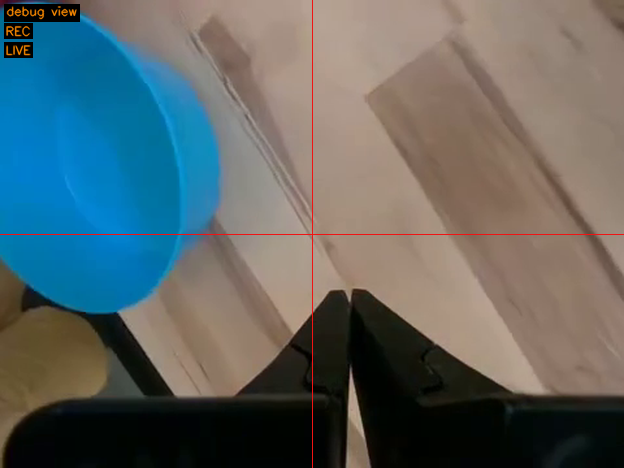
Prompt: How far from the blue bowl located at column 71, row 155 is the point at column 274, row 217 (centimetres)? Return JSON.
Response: {"value_cm": 11.8}

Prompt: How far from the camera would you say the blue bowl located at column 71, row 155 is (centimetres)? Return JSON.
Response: {"value_cm": 21.9}

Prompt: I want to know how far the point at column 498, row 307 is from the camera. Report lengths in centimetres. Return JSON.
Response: {"value_cm": 16.9}

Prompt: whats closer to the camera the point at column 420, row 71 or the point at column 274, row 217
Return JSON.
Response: {"value": "point at column 420, row 71"}

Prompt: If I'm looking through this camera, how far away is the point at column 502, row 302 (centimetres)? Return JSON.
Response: {"value_cm": 16.8}

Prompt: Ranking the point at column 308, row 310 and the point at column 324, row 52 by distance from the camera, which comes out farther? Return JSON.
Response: {"value": "point at column 308, row 310"}

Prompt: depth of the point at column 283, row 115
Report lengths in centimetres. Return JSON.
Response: {"value_cm": 17.9}

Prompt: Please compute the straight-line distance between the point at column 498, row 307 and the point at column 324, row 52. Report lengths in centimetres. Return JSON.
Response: {"value_cm": 12.3}

